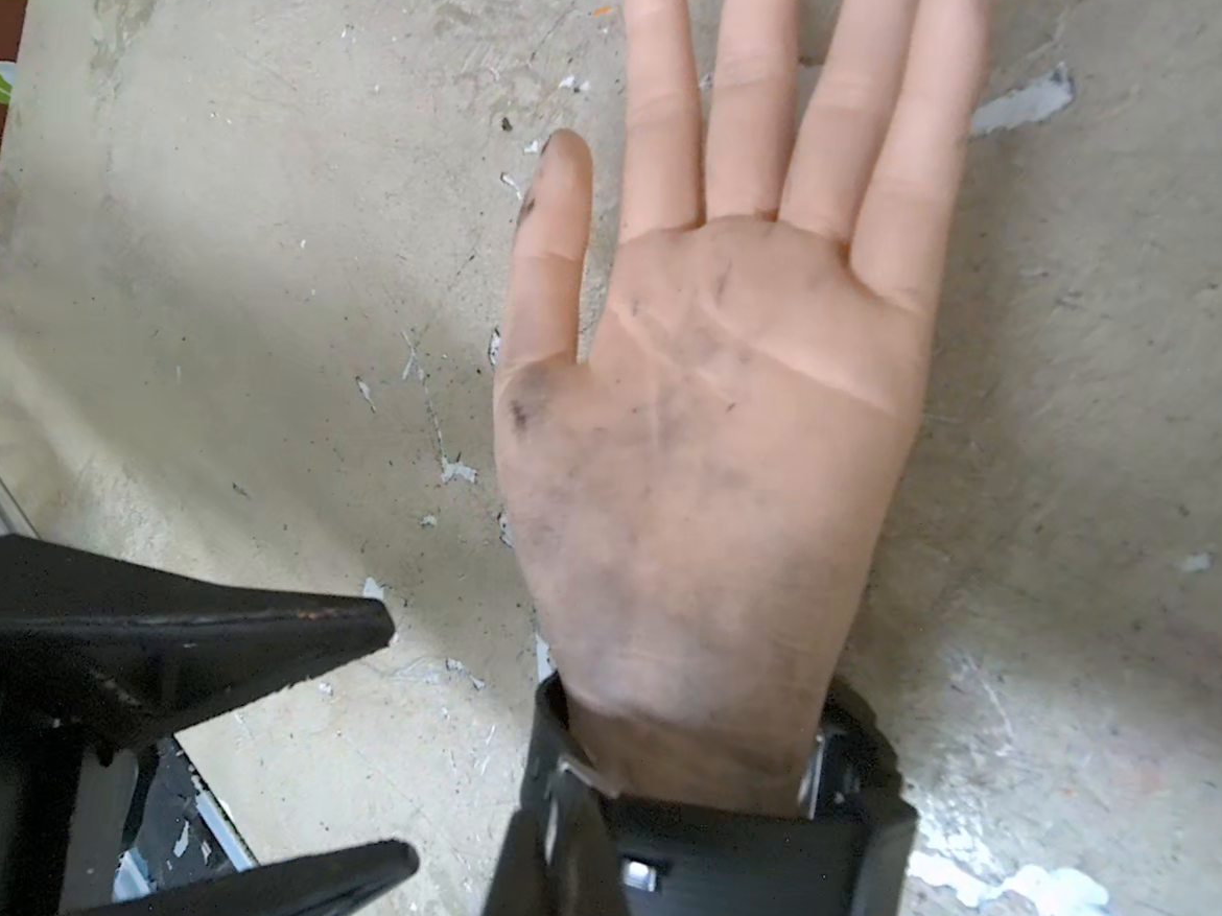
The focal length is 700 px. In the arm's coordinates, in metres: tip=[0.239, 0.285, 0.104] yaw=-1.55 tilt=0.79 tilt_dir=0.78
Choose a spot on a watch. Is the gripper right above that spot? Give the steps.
Watch: at (764, 873)
Going straight down, the gripper lands at: (676, 759)
Error right in the picture ~ 0.017 m
Error up in the picture ~ -0.013 m
Picture right, in the arm's axes = (cos(yaw), sin(yaw)) = (cos(-1.55), sin(-1.55)) = (0.021, -1.000)
Picture up, in the arm's axes = (-sin(yaw), cos(yaw)) = (1.000, 0.021)
Move = error right * picture right + error up * picture up = 0.017 * (0.021, -1.000) + (-0.013) * (1.000, 0.021) = (-0.013, -0.017) m
New position = tip + move = (0.239, 0.285) + (-0.013, -0.017) = (0.226, 0.268) m
Distance to move = sqrt((-0.013)**2 + (-0.017)**2) = 0.021 m
Lined up (within 0.02 m)? 0.021 >= 0.02, so no
